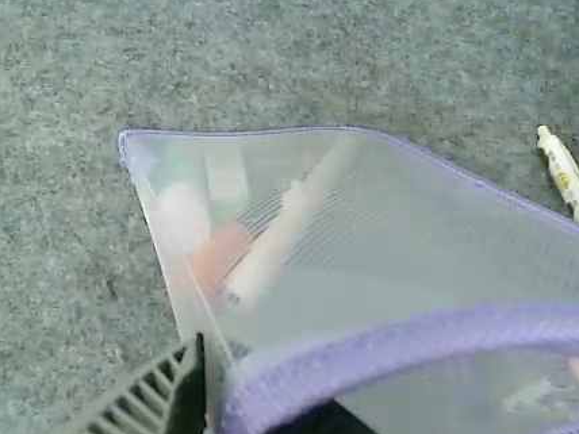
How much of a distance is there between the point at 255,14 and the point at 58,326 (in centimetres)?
18.4

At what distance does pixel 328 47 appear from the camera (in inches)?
12.78

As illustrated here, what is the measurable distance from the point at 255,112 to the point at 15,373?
0.535 feet

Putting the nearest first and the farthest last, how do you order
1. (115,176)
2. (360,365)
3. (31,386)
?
(360,365), (31,386), (115,176)

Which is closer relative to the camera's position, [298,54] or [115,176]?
[115,176]

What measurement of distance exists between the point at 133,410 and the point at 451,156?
0.248 metres

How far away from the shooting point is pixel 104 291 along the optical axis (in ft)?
0.870

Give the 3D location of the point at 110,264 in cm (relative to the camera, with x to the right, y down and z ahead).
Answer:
(-8.0, 2.1, 26.9)

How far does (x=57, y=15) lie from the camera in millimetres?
302

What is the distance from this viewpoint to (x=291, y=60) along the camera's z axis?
319 millimetres

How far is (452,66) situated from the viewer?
0.335 m

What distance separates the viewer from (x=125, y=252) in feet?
0.893

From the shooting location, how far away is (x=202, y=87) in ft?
1.000

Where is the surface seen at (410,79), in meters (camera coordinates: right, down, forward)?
(0.063, -0.072, 0.328)

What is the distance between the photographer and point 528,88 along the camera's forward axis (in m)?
0.340

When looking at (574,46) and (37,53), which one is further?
(574,46)

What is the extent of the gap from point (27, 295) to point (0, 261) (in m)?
0.019

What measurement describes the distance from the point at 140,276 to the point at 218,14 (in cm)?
14.2

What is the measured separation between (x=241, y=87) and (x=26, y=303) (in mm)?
145

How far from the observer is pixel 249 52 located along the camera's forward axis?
0.316 m

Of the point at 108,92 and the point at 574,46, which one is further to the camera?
the point at 574,46

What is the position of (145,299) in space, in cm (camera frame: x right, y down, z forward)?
(-6.4, 3.7, 26.7)

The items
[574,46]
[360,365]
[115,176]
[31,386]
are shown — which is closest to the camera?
[360,365]
